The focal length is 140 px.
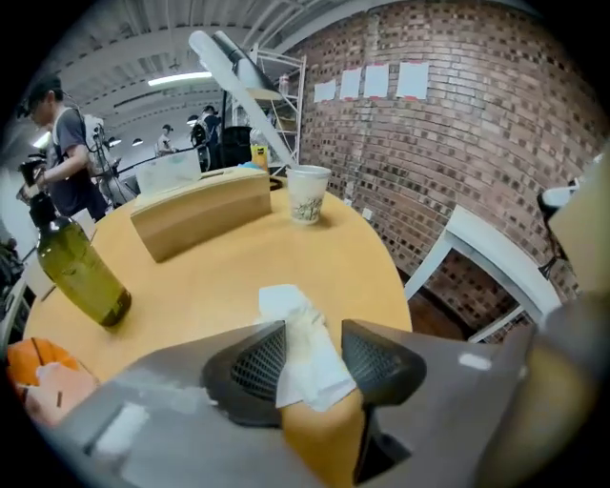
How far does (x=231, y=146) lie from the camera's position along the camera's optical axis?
1.033m

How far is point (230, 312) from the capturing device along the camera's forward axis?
5.07 inches

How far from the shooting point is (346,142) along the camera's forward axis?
3.770ft

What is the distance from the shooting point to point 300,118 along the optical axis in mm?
1433

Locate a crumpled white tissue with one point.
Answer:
(287, 304)

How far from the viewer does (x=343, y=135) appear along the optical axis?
3.735 feet

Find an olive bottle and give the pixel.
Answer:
[81, 275]

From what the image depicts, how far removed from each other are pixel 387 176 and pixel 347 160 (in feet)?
1.438

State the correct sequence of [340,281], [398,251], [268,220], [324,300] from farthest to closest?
1. [398,251]
2. [268,220]
3. [340,281]
4. [324,300]

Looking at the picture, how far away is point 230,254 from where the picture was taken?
194 millimetres

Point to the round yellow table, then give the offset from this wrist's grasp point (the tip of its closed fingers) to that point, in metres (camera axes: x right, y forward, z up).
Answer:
(239, 272), offset (-0.096, 0.061, 0.024)

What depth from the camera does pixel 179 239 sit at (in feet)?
0.596

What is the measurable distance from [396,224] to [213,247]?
1.238 metres

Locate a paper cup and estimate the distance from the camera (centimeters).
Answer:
(307, 193), 22.6 centimeters

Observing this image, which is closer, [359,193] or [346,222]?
[346,222]

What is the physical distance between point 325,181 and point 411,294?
64.4 centimetres

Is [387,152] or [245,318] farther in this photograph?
[387,152]

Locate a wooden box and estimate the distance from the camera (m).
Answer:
(201, 213), 0.192 m

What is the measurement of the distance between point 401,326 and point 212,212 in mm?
302

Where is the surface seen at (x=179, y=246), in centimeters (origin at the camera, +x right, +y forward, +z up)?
(-20.8, 18.6, 0.4)

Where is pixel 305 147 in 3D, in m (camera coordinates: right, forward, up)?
(-0.051, 1.604, 1.287)

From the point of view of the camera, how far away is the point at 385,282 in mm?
173
